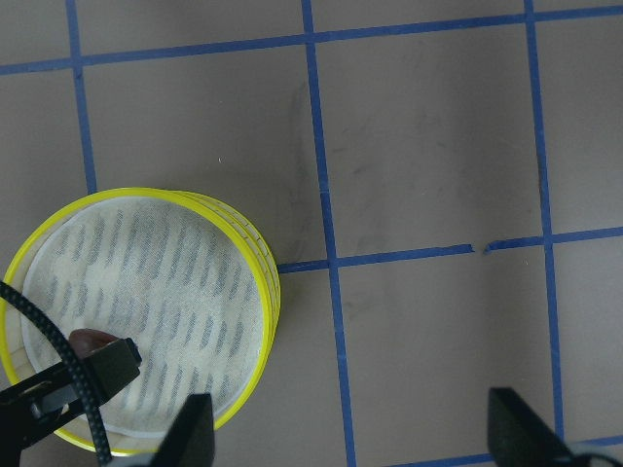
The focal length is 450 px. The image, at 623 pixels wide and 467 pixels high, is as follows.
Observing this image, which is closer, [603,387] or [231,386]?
[231,386]

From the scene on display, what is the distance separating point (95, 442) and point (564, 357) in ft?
1.542

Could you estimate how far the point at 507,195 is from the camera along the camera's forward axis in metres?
0.487

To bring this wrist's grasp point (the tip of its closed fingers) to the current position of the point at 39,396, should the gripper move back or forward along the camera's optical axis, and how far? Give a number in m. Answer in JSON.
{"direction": "forward", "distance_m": 0.087}

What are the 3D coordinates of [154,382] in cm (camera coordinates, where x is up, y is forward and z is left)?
(-13.6, 40.1, 14.5)

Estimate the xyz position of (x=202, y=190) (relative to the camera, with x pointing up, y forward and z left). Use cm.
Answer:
(4.3, 47.5, 12.1)

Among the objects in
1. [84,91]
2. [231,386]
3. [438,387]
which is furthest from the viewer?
[438,387]

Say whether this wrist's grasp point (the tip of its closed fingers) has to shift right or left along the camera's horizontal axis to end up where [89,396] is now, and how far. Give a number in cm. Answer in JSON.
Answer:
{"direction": "left", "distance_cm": 13.8}

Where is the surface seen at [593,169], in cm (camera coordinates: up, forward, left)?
(6.6, 48.8, -30.0)

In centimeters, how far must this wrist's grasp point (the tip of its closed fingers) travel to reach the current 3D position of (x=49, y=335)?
21.6

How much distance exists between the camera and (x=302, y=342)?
48.8cm

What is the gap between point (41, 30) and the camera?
45.9 centimetres

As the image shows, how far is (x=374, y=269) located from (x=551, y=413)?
0.856ft

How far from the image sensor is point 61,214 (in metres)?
0.349

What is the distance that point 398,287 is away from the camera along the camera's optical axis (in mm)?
488

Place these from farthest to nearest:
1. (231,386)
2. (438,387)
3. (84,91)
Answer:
(438,387), (84,91), (231,386)

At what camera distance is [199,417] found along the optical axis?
0.129 m

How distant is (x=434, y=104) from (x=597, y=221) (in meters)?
0.221

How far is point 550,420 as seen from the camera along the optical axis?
0.505 m

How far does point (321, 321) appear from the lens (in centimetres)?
48.8

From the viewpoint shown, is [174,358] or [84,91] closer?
[174,358]

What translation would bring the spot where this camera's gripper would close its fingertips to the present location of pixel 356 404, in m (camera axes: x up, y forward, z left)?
(-0.131, 0.335, -0.032)

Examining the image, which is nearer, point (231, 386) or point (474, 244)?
point (231, 386)

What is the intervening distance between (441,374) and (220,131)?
355 millimetres

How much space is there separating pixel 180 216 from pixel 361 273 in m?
0.201

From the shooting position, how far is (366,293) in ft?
1.599

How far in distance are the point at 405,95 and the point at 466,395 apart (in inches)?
13.19
